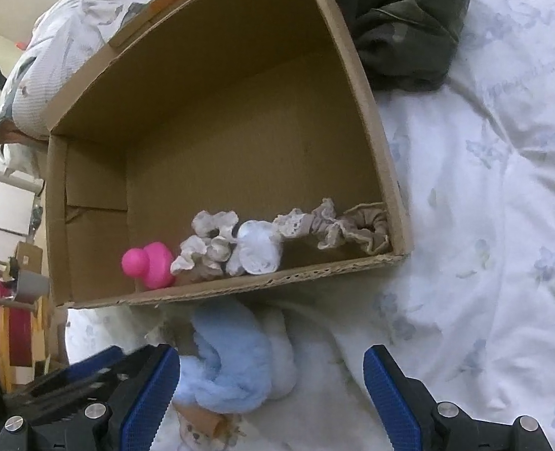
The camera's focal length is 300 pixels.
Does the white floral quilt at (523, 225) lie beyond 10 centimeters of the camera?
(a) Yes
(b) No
(a) Yes
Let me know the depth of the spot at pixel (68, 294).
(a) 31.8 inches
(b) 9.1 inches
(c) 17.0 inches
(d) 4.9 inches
(b) 9.1 inches
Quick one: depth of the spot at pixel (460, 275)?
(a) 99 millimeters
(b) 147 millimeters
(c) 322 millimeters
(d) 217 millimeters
(b) 147 millimeters
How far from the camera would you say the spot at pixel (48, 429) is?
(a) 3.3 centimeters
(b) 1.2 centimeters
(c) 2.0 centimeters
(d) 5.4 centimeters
(d) 5.4 centimeters
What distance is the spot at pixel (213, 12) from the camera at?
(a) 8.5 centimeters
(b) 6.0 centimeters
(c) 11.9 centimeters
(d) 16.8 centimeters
(d) 16.8 centimeters
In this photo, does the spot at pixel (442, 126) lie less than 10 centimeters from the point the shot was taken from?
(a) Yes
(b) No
(b) No
